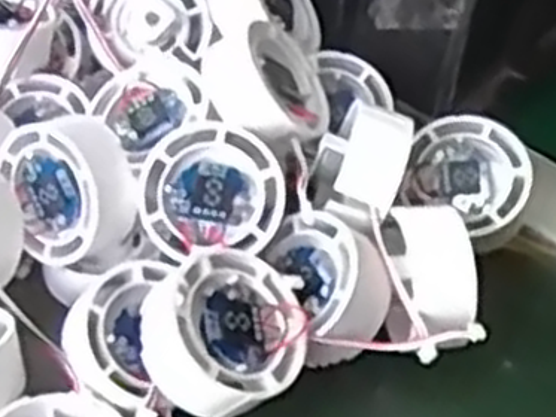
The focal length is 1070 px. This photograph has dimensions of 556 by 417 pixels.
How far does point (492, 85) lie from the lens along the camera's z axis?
1.691 feet

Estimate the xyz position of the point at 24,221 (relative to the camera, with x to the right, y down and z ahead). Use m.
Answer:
(-0.096, 0.005, 0.401)

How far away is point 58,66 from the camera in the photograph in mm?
480

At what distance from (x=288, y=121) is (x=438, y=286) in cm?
8.6

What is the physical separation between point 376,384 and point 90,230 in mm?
124

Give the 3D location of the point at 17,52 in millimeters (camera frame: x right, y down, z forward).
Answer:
(-109, -65, 438)

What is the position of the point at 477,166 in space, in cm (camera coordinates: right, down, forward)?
(8.3, -1.8, 45.3)

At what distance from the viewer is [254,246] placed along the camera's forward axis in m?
0.403

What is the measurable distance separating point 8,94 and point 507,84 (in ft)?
0.784

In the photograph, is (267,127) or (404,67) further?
(404,67)

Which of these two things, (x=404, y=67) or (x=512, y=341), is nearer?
(x=512, y=341)

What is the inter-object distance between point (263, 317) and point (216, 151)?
2.63 inches

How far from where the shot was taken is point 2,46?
43.9 cm

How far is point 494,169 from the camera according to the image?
448 millimetres

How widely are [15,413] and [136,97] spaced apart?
0.140 m

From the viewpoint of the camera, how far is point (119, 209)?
39.7 cm

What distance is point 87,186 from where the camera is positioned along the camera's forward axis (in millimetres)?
384

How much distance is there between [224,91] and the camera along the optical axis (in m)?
0.421

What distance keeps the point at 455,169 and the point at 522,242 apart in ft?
0.140

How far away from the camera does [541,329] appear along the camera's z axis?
0.434 m
